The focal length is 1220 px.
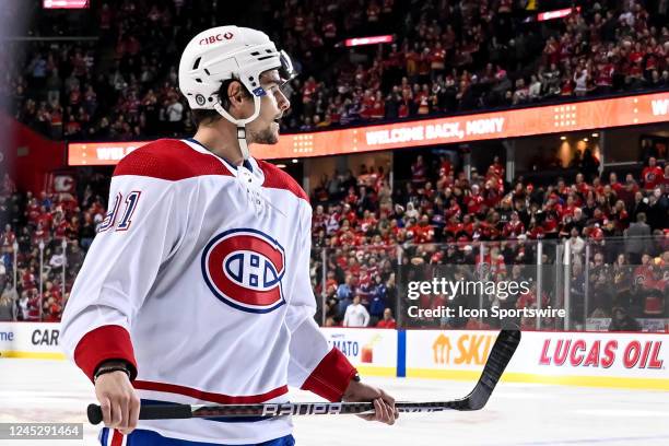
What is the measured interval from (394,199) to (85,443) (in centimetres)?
1604

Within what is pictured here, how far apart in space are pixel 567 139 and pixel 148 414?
22234 mm

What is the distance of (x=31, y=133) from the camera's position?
29.7 metres

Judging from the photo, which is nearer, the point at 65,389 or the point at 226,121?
the point at 226,121

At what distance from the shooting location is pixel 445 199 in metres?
21.0

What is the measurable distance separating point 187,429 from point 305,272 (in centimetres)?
50

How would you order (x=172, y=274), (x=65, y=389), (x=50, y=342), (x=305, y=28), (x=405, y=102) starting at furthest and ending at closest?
(x=305, y=28), (x=405, y=102), (x=50, y=342), (x=65, y=389), (x=172, y=274)

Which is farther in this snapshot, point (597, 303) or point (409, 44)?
point (409, 44)

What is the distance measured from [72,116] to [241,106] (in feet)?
90.7

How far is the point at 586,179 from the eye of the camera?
2072 cm

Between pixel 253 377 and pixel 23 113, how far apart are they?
28.8 m

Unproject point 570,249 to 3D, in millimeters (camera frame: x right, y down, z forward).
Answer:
(2619, 298, 13617)

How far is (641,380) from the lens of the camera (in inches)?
535

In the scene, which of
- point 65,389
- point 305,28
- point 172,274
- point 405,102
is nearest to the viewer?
point 172,274

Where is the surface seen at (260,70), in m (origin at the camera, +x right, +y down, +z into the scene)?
(-0.16, -0.33, 2.62)

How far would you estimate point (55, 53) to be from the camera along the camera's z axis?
101 ft

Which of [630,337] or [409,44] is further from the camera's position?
[409,44]

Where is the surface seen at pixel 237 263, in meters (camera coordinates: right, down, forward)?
(-0.19, 0.08, 2.46)

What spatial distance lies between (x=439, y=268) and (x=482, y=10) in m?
11.3

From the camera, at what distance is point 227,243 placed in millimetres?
2457

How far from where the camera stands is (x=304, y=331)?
280 centimetres

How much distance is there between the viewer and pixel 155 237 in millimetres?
2336

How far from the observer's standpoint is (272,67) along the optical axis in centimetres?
265
